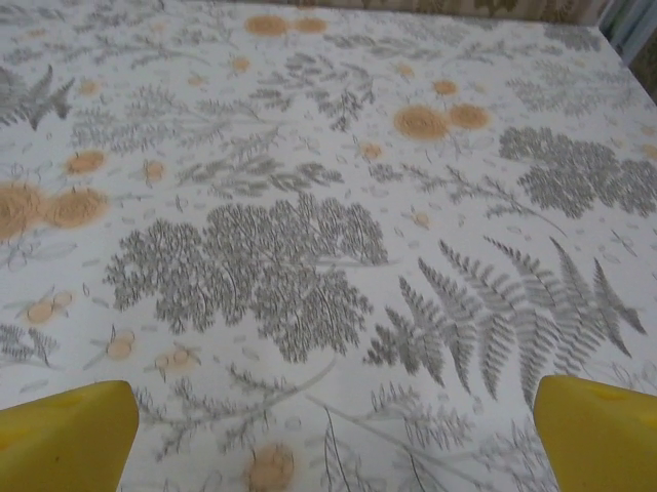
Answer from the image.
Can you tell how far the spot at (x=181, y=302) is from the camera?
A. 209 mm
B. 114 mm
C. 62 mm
A.

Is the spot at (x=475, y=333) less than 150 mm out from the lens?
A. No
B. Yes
A.

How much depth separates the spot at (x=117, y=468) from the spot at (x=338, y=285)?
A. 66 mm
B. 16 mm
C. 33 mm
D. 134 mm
D.

